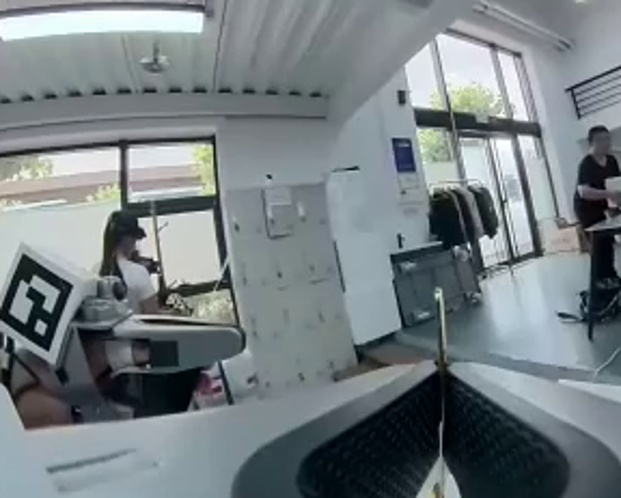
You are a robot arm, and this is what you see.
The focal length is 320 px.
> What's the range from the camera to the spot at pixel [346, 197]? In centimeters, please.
327.6
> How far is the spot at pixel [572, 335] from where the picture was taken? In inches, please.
64.8
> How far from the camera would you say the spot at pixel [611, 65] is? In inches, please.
144.7
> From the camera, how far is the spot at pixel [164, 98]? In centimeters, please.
306.8
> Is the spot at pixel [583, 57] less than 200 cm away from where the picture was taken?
No
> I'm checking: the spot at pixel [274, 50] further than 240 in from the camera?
No
